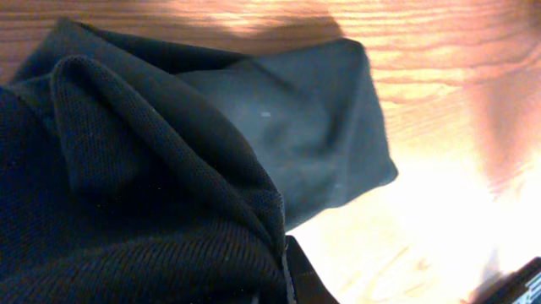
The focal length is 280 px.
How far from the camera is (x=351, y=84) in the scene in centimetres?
24.3

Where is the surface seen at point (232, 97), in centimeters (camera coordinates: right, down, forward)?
(-2.8, -3.9, 19.3)

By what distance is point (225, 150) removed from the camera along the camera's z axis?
0.116 metres

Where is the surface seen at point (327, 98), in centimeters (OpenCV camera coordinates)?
(4.7, -4.6, 23.7)

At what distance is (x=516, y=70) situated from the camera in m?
0.370

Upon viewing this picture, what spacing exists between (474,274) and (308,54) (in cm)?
47.2

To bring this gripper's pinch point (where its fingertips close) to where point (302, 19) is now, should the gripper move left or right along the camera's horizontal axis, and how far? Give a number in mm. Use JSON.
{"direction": "right", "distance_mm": 24}

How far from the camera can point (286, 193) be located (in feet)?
0.786

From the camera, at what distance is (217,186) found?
96 mm

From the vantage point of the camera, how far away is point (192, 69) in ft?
0.616

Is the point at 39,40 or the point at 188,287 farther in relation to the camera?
the point at 39,40

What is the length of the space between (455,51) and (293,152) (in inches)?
9.11

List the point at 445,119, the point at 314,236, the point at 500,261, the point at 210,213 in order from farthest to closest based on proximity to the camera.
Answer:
the point at 500,261
the point at 445,119
the point at 314,236
the point at 210,213

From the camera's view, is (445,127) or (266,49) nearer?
(266,49)

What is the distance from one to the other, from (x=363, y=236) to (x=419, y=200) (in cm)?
9.2

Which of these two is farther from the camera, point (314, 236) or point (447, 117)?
point (447, 117)

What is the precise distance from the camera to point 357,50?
0.782 ft

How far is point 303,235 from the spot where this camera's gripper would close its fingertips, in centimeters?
18.0

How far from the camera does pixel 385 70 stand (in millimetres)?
267

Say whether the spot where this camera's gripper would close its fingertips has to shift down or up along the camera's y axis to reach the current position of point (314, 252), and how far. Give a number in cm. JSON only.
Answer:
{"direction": "down", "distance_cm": 6.7}

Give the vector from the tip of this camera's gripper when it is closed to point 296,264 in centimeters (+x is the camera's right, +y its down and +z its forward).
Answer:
(0.7, -0.5, -2.5)

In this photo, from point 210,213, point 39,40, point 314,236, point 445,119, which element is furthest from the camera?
point 445,119

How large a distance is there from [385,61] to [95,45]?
0.784ft

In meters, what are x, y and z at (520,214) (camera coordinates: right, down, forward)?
(0.432, 0.109, 0.474)

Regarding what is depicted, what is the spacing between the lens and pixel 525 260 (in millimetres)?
528

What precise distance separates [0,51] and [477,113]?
0.457 meters
